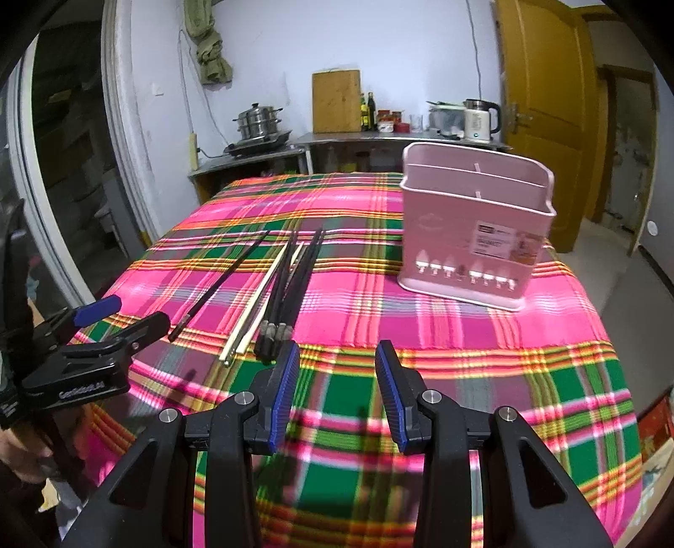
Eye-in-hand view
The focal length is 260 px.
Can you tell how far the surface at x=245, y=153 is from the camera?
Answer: 49.6 inches.
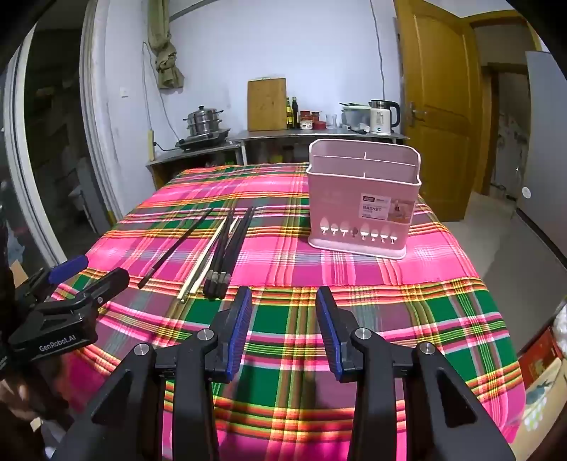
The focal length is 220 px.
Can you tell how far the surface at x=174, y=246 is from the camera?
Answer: 13.5 inches.
